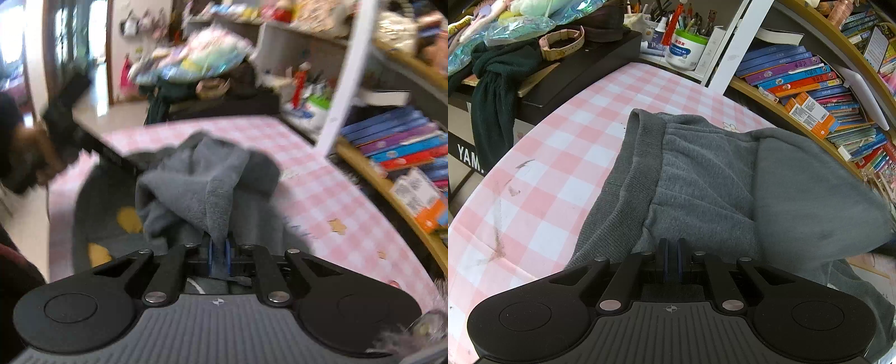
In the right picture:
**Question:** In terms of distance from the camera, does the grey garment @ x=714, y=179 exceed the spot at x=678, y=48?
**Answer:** No

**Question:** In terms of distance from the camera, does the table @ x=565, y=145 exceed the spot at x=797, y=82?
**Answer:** No

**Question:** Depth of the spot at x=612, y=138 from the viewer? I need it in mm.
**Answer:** Approx. 228mm

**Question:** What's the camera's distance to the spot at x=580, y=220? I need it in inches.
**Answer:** Approx. 6.2in

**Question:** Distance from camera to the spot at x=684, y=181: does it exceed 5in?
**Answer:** Yes

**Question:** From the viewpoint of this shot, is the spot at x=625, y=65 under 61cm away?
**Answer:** Yes

